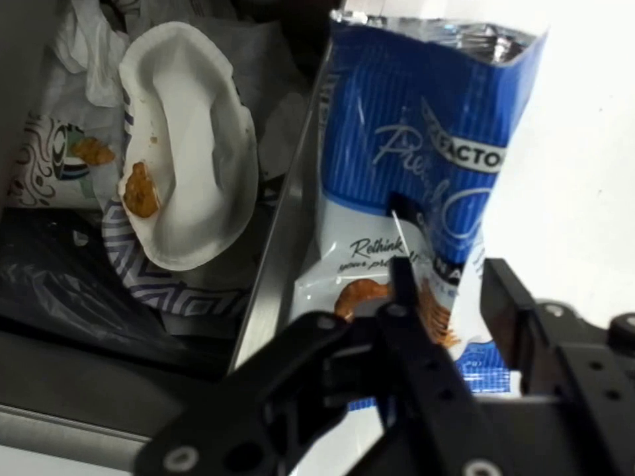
what is the distance from camera to the white dish at (186, 145) minus the distance to the spot at (587, 122)
Report lengths in mm. Answer: 107 mm farther.
what is the distance from camera to the spot at (272, 63) minus the distance to the chute at (32, 430)
Report lengths in mm. Answer: 206 mm farther.
what is the distance from camera to the spot at (36, 313) minus the distance to the spot at (26, 389)
Report lengths in mm. Answer: 153 mm farther.
what is the distance from camera to the spot at (211, 21) minus the distance to the spot at (487, 420)
Report lengths in mm. Answer: 346 mm farther.
